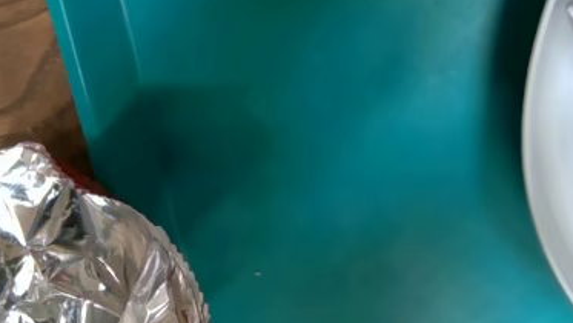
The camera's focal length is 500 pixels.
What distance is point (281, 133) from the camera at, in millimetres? 151mm.
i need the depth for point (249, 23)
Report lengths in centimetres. 14.2cm.
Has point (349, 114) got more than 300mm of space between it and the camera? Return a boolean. False
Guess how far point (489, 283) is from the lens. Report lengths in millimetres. 158mm.
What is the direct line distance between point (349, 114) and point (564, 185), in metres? 0.057m.
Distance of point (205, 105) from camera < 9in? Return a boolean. True
